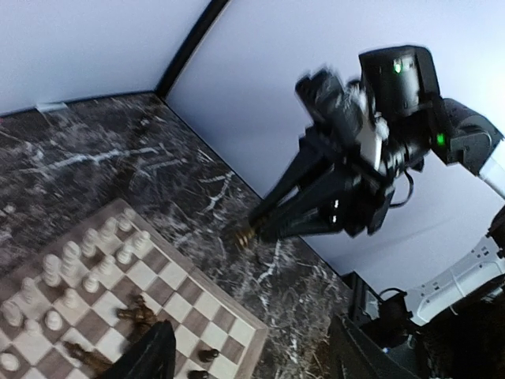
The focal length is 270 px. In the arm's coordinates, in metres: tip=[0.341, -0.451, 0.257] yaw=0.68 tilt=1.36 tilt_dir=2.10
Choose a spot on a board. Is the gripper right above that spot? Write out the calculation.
Board: pixel (207, 320)
Where the gripper would land: below the picture
Error right in the picture: about 0.081 m
Error up in the picture: about 0.106 m
Picture right, in the arm's axes = (cos(yaw), sin(yaw)) = (cos(0.68), sin(0.68)) = (0.778, 0.629)
Picture up, in the arm's axes = (-sin(yaw), cos(yaw)) = (-0.629, 0.778)
Move = error right * picture right + error up * picture up = 0.081 * (0.778, 0.629) + 0.106 * (-0.629, 0.778) = (-0.004, 0.133) m
Goal = tip + move = (0.341, -0.451) + (-0.004, 0.133) = (0.337, -0.318) m
Length of the move = sqrt((-0.004)^2 + 0.133^2) = 0.133 m
Lined up (within 0.02 m)? 0.133 >= 0.02, so no
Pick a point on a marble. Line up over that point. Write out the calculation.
Marble: pixel (71, 159)
Where the gripper would land: below the picture
Error right in the picture: about -0.181 m
Error up in the picture: about 0.276 m
Picture right, in the arm's axes = (cos(yaw), sin(yaw)) = (cos(0.68), sin(0.68)) = (0.778, 0.629)
Picture up, in the arm's axes = (-sin(yaw), cos(yaw)) = (-0.629, 0.778)
Move = error right * picture right + error up * picture up = -0.181 * (0.778, 0.629) + 0.276 * (-0.629, 0.778) = (-0.314, 0.101) m
Goal = tip + move = (0.341, -0.451) + (-0.314, 0.101) = (0.027, -0.350) m
Length of the move = sqrt((-0.314)^2 + 0.101^2) = 0.330 m
Lined up already (within 0.02 m)? 0.330 >= 0.02, so no
